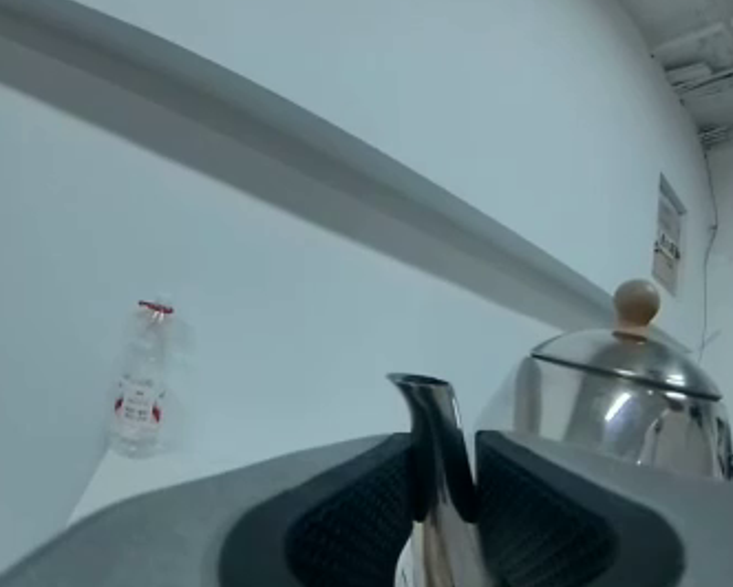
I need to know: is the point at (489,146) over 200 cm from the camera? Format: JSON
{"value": false}
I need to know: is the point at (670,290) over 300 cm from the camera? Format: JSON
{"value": false}
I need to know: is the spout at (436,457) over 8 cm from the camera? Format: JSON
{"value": true}
